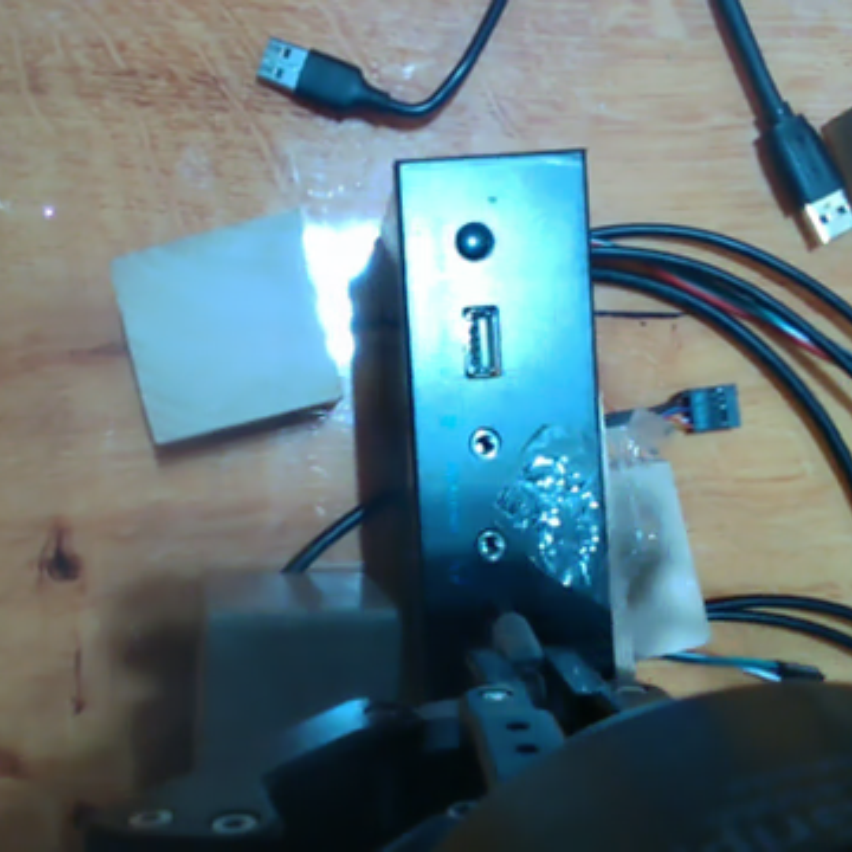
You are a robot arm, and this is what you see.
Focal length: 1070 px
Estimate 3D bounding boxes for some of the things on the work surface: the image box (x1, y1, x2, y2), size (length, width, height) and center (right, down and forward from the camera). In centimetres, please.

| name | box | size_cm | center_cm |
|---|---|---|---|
| black metal box | [355, 151, 613, 698] | [11.5, 4.7, 8.3] | [0.9, 0.0, 27.5] |

